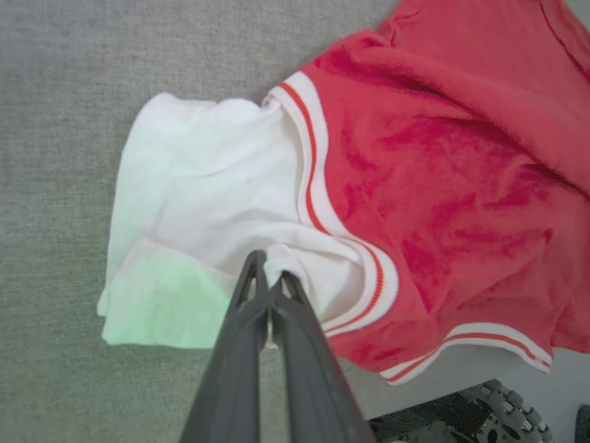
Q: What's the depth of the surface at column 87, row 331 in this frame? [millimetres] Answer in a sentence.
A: Its depth is about 113mm.
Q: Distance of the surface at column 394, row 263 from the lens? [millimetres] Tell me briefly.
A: Roughly 144mm.
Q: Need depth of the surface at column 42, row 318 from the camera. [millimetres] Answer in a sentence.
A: It's 107mm away.
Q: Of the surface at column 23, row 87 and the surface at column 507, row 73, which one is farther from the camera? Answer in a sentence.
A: The surface at column 507, row 73 is further.
